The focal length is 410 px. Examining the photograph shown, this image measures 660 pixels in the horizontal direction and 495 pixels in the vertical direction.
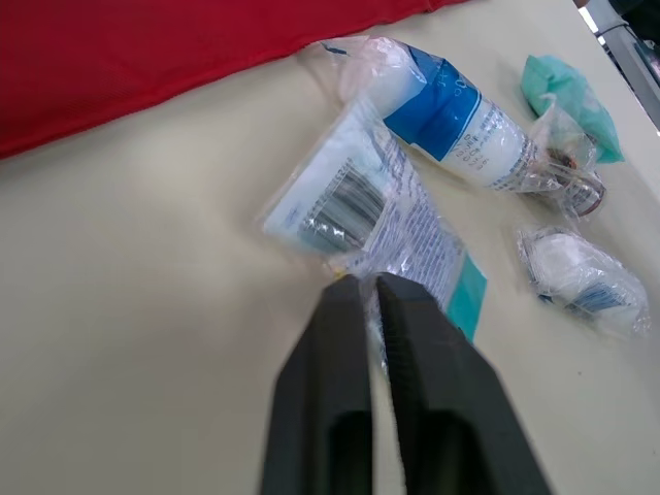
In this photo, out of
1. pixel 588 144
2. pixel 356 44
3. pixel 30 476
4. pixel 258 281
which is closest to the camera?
pixel 30 476

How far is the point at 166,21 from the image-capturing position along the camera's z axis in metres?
0.116

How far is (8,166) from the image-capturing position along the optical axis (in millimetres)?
87

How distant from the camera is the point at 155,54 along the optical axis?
11.2 cm

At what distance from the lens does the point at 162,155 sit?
4.25 inches

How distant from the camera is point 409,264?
0.130 m

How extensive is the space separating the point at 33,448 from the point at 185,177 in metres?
0.068

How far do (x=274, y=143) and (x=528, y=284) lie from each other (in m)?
0.138

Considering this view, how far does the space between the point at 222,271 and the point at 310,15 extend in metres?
0.120

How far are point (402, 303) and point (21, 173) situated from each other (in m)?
0.087

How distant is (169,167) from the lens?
4.25 inches

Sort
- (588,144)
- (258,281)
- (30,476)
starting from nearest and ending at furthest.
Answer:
(30,476) < (258,281) < (588,144)

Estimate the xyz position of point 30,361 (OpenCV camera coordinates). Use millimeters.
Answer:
(-58, 22, 77)

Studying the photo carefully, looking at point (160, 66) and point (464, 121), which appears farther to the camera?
point (464, 121)

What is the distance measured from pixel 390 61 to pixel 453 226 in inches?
2.85

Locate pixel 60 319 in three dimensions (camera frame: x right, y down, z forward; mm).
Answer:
(-56, 15, 82)

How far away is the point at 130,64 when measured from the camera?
0.106 meters

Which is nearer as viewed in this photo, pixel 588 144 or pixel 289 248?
pixel 289 248

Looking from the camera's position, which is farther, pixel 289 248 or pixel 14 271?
pixel 289 248

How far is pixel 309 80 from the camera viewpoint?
155 millimetres

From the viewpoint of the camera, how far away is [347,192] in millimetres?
116

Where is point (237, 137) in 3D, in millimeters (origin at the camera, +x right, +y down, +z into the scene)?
(-29, -34, 125)
